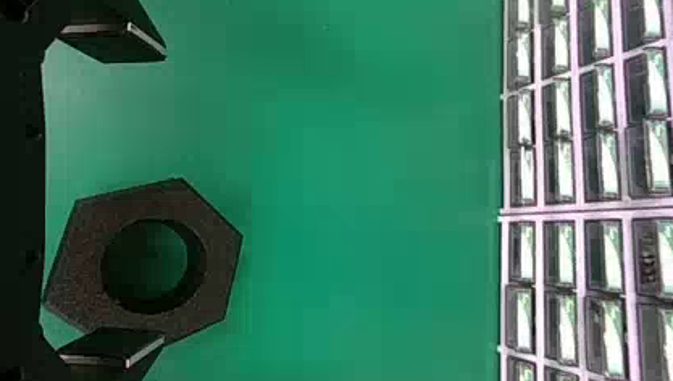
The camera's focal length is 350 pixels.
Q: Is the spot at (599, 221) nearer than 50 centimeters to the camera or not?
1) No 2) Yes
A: 2)
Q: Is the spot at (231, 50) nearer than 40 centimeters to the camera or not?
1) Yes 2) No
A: 1)
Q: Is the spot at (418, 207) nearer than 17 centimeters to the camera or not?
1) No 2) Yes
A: 1)
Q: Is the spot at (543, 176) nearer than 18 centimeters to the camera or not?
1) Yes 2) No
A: 2)
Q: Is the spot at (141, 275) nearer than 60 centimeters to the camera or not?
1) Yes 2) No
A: 1)
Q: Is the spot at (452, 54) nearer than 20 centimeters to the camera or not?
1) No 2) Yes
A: 1)
